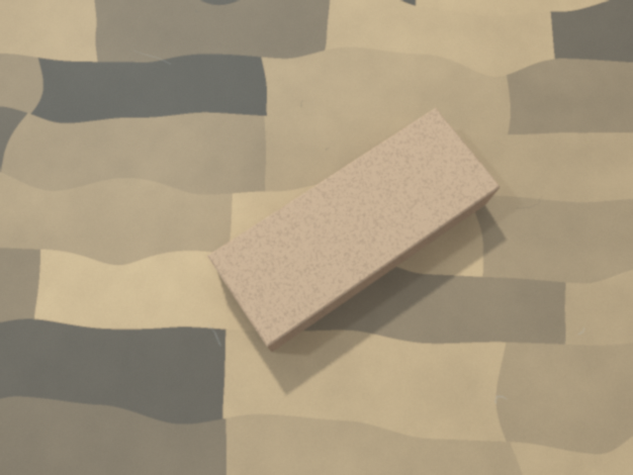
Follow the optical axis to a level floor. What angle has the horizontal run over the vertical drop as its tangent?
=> Around 16°.
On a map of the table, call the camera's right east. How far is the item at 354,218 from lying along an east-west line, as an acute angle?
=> Around 35°.
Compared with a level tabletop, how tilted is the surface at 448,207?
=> Around 0°.
